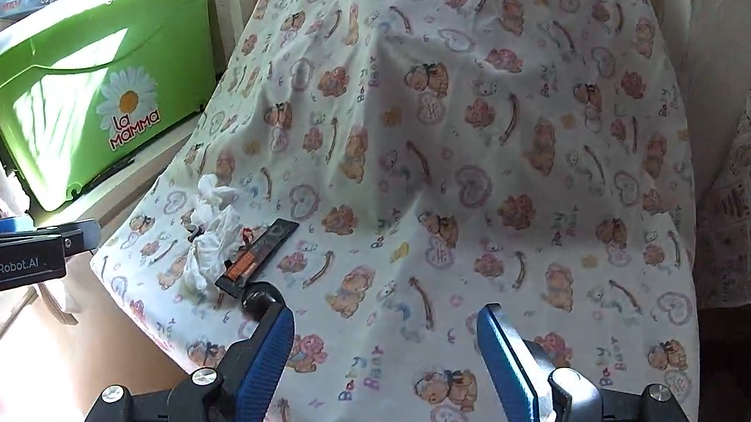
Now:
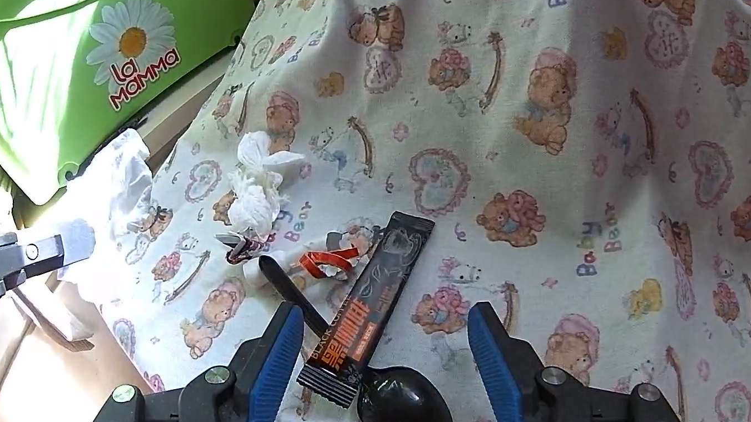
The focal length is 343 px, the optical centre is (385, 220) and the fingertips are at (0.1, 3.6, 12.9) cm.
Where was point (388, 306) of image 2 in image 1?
[264, 257]
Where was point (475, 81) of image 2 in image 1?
[324, 146]
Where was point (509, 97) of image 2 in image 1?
[337, 153]
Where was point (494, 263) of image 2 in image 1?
[326, 242]
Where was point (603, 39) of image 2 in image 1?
[383, 116]
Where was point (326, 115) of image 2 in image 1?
[249, 166]
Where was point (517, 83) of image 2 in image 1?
[341, 145]
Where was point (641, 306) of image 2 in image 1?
[397, 256]
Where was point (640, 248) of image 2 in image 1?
[405, 229]
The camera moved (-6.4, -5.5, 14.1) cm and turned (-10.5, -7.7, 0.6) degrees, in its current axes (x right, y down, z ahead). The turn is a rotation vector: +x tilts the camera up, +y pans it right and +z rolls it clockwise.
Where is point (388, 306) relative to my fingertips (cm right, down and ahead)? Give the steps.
Match in image 1: (264, 257)
Lens distortion: small
Without the rotation = (264, 257) rotated by (10.5, 7.7, -0.6) degrees = (314, 195)
Shift in y = 195 − 306 = -111 px
Pixels from centre = 195 − 220 = -25 px
Depth = (focal length × move down − pixels from centre × move ahead) / shift = (343 × (-5.5) − (-25) × 14.1) / (-111) = (-1886.5 − (-352.5)) / (-111) = -1534 / (-111) = 13.8 cm
Right of the camera = (x − centre x) × depth / focal length = (388 − 385) × 13.8 / 343 = 0.1 cm
Down from the camera = (y − centre y) × depth / focal length = (306 − 220) × 13.8 / 343 = 3.5 cm
From the fingertips = (right, down, depth) − fingertips = (0.1, 3.5, 13.8) − (0.1, 3.6, 12.9) = (0.0, -0.1, 0.9) cm
Between the fingers? maybe
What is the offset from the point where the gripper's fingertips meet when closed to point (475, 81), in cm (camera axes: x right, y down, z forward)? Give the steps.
Match in image 1: (324, 146)
Lens distortion: too large to triangulate
Depth by eye ≈ 16.3 cm
Right of the camera ≈ 4.7 cm
Down from the camera ≈ -7.2 cm
From the fingertips = (right, down, depth) − fingertips = (4.7, -7.2, 16.3) − (0.1, 3.6, 12.9) = (4.6, -10.8, 3.4) cm
Between the fingers? no
